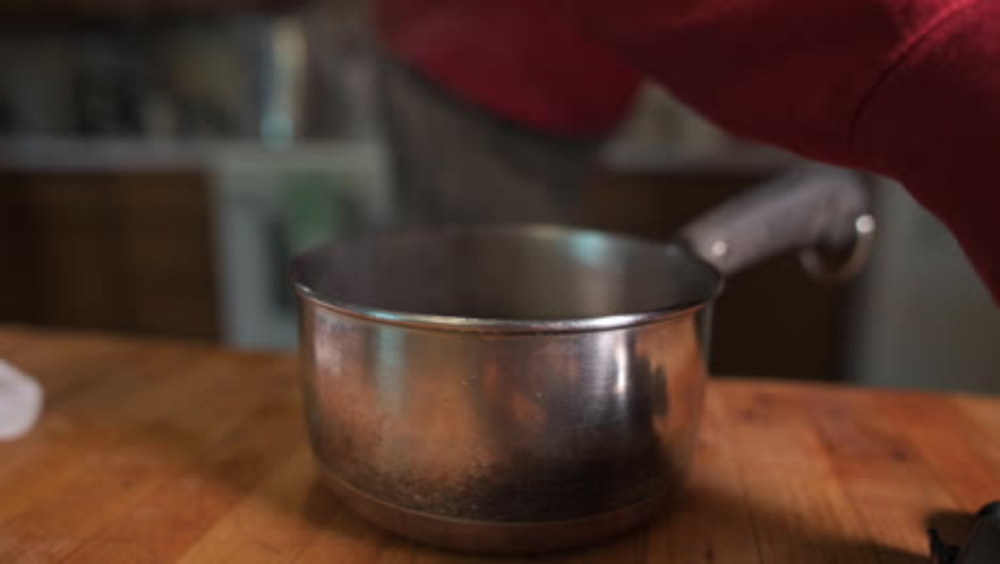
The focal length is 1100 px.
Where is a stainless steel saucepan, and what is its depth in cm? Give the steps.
Pixel: (528, 366)
Edges: (315, 447), (866, 229)
Span in pixels = √((866 - 315)² + (447 - 229)²) = 593 px
Physical span ≈ 24.4 cm
Depth = focal length × physical span / span in pixels = 1100 × 24.4 / 593 = 45.3 cm
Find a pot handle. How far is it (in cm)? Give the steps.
Pixel: (787, 221)
Edges: (680, 238), (868, 206)
Span in pixels = √((868 - 680)² + (238 - 206)²) = 191 px
Physical span ≈ 10.6 cm
Depth = focal length × physical span / span in pixels = 1100 × 10.6 / 191 = 61.0 cm
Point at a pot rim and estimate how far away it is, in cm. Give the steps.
Pixel: (518, 323)
Edges: (304, 302), (719, 293)
Span in pixels = √((719 - 304)² + (302 - 293)²) = 415 px
Physical span ≈ 15.9 cm
Depth = focal length × physical span / span in pixels = 1100 × 15.9 / 415 = 42.1 cm
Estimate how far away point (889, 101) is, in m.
0.412
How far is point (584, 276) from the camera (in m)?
0.612
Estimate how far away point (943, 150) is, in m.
0.402
